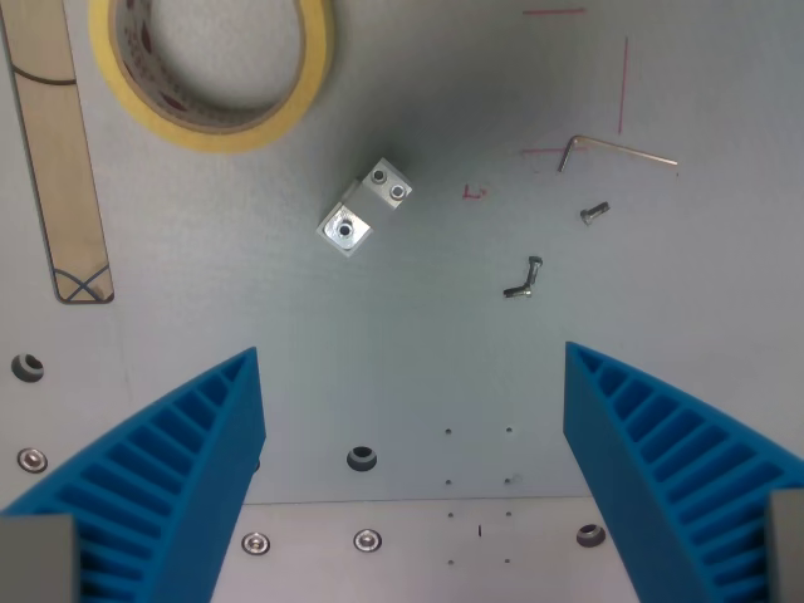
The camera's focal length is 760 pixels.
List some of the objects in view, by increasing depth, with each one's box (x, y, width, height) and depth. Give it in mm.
1. yellow tape roll: [89, 0, 245, 153]; 327 mm
2. silver metal bracket: [318, 158, 94, 100]; 371 mm
3. small metal screw: [580, 202, 31, 23]; 398 mm
4. black rubber grommet: [11, 354, 33, 29]; 433 mm
5. small metal screw: [18, 448, 30, 26]; 458 mm
6. black rubber grommet: [347, 446, 30, 26]; 461 mm
7. small metal screw: [241, 533, 29, 22]; 481 mm
8. black rubber grommet: [577, 524, 30, 24]; 482 mm
9. small metal screw: [353, 529, 29, 24]; 482 mm

